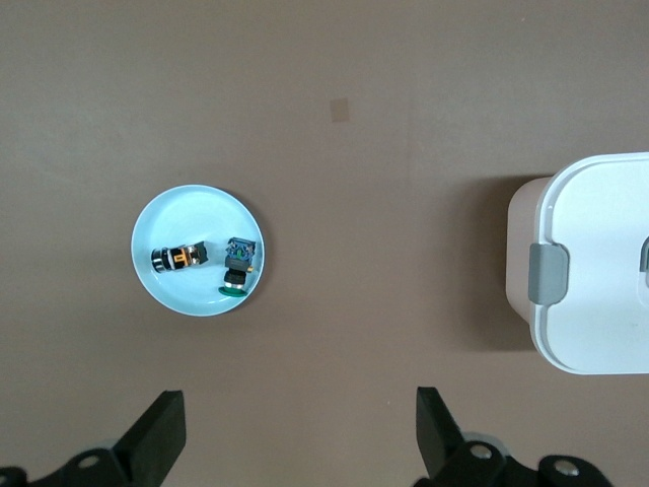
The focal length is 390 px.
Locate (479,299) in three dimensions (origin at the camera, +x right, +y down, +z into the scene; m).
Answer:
(0.221, 0.076, 0.571)

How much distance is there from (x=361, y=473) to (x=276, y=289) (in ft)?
1.07

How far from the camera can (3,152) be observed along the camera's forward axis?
53.8 centimetres

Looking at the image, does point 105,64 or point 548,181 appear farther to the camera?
point 105,64

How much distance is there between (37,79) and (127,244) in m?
0.24

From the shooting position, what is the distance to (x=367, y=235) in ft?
1.82

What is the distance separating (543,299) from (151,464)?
40.1 cm

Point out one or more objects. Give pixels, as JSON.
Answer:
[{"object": "orange band", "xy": [178, 258]}]

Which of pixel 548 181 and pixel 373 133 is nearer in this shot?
pixel 548 181

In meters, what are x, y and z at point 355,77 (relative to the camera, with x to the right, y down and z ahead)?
(0.037, -0.226, 0.520)

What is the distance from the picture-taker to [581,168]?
0.39 metres

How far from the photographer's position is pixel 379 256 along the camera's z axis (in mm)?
561

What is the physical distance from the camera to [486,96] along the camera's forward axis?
52.3 centimetres

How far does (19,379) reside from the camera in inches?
23.41

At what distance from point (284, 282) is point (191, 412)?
10.02 inches

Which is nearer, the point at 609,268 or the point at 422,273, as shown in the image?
the point at 609,268

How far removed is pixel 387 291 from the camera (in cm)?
57.0

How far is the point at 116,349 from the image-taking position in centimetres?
58.6
